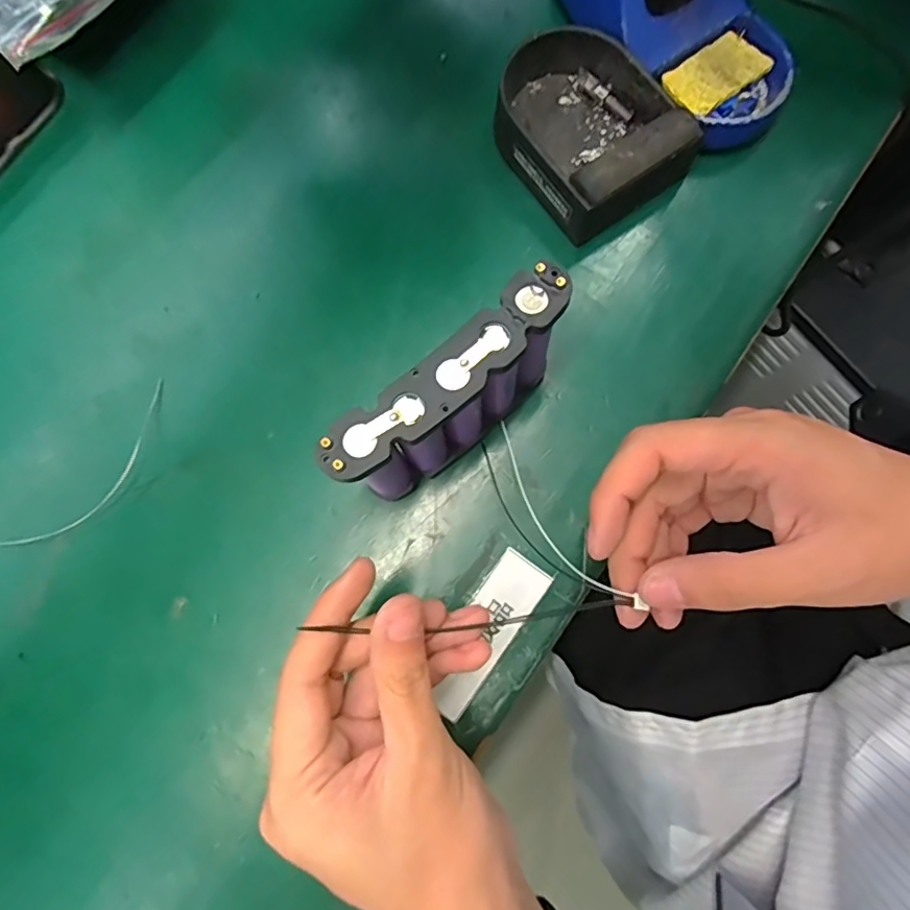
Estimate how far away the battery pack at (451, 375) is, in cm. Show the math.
Opposite edges: (332, 479), (571, 282)
Physical size ≈ 13.8 cm
Size in pixels = √((571 − 332)² + (479 − 282)²) = 310 px
Focal length ≈ 580 px
Distance = focal length × physical size ÷ size in pixels = 580 × 13.8 ÷ 310 = 25.8 cm
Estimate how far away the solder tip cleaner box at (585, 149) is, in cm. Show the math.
Opposite edges: (524, 42), (652, 199)
Physical size ≈ 10.7 cm
Size in pixels = √((652 − 524)² + (199 − 42)²) = 203 px
Distance = focal length × physical size ÷ size in pixels = 580 × 10.7 ÷ 203 = 30.6 cm
